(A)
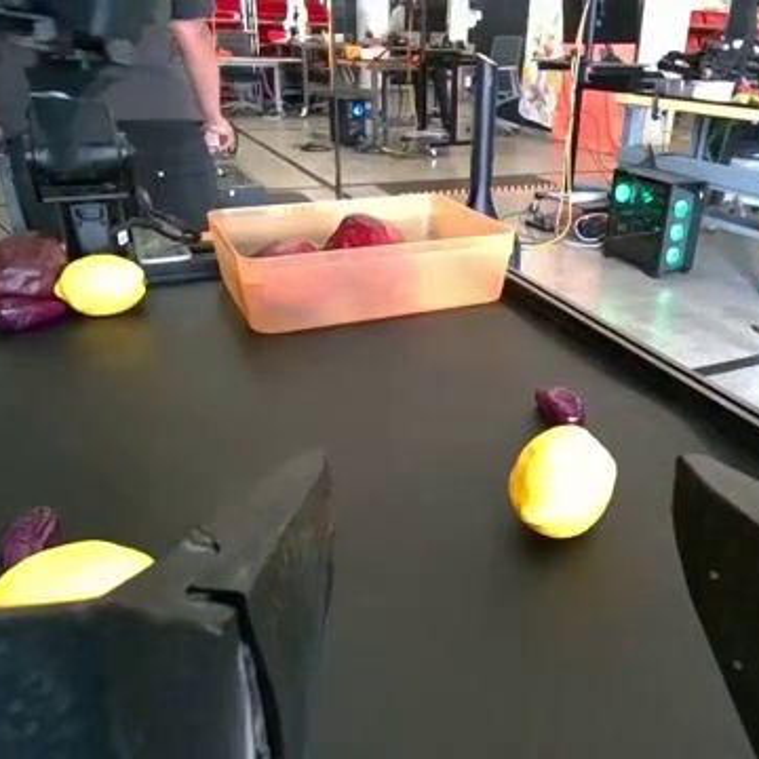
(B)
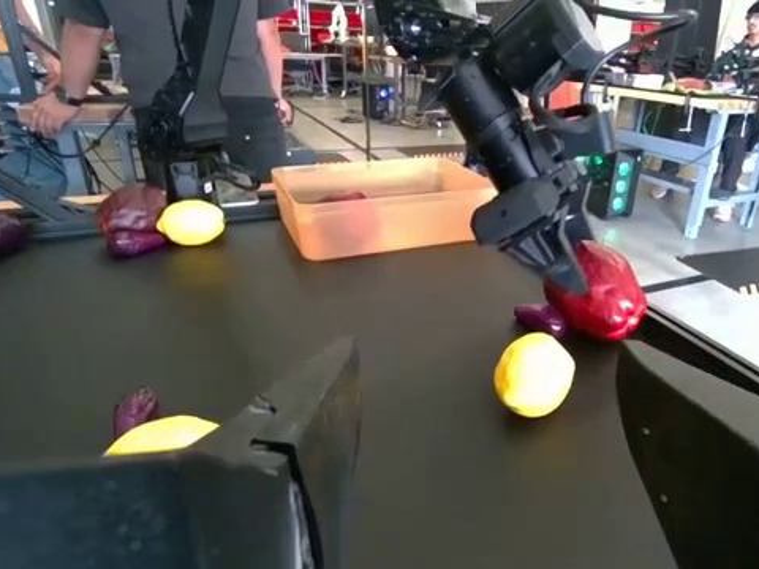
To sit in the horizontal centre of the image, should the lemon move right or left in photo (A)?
right

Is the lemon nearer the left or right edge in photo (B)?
right

